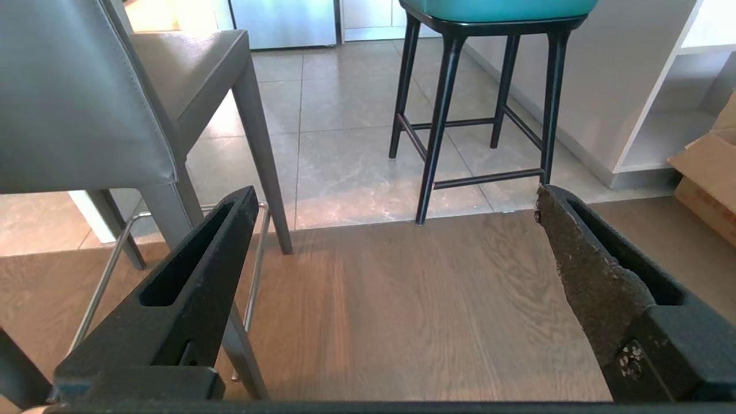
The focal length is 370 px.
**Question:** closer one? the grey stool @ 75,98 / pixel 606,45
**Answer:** grey stool @ 75,98

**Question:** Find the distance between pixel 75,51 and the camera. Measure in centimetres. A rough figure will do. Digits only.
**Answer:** 28

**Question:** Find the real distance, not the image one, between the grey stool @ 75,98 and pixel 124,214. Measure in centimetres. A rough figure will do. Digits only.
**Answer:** 93

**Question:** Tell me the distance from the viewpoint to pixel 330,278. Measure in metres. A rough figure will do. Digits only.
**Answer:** 0.94

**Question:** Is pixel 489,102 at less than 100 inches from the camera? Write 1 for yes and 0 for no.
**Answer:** 1

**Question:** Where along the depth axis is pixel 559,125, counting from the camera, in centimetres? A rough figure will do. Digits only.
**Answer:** 134

